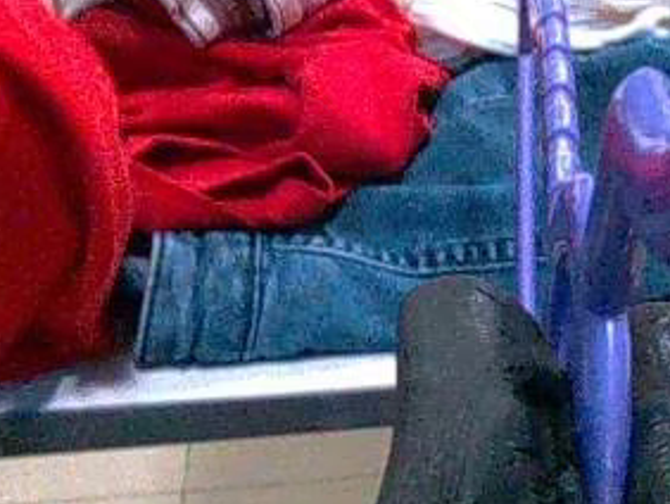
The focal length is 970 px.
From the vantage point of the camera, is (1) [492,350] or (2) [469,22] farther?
(2) [469,22]

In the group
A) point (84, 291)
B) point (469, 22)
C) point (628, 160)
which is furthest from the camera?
point (469, 22)

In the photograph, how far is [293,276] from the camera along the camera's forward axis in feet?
1.021

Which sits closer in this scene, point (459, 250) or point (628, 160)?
point (628, 160)

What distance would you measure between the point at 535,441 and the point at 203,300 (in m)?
0.246

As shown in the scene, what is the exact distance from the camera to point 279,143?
0.337 metres

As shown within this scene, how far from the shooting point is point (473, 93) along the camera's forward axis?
1.170 ft

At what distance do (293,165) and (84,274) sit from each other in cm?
8.5

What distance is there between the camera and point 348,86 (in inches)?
13.19

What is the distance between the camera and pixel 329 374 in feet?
1.001

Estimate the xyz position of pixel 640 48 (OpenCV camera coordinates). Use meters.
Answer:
(0.110, -0.073, 0.334)

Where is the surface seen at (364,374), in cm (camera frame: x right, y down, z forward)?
(1.0, 3.9, 30.5)

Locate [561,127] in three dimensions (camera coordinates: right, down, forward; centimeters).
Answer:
(3.0, -1.7, 12.7)

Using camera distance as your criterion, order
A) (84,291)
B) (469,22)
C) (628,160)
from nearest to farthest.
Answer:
1. (628,160)
2. (84,291)
3. (469,22)

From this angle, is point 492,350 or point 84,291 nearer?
point 492,350

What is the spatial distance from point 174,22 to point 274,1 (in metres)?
0.038

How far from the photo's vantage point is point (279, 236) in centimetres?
32.3

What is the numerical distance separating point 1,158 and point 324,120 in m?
0.124

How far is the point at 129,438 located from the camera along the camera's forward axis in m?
0.298

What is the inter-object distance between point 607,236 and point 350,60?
29.0 centimetres

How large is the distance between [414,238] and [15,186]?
0.138m

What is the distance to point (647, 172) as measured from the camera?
54 millimetres

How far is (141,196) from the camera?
321 millimetres
